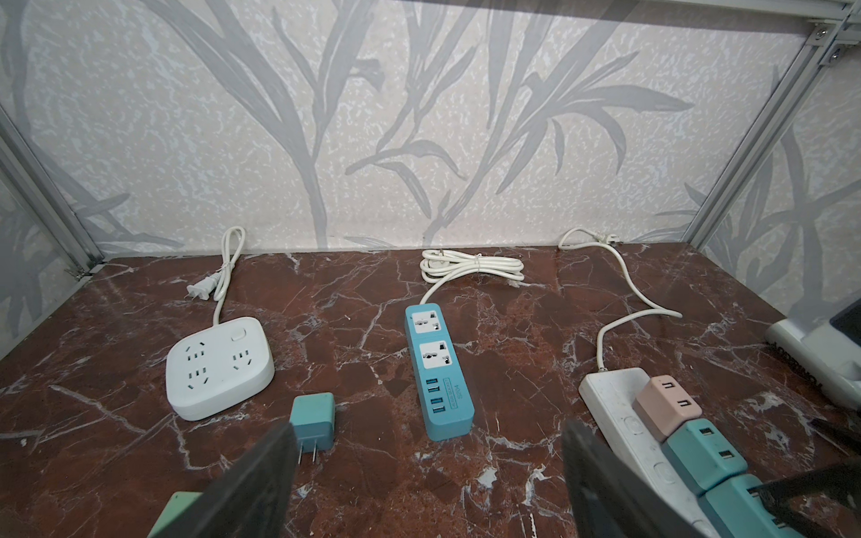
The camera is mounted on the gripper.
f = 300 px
Would shifting the teal plug @ (312, 415) to the right, in the camera's view, reduce its clearance from the white power strip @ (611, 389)?
yes
From the camera's view, which side of the white power strip should I push, right or left, to slide it toward the teal plug @ (312, 415)?
right
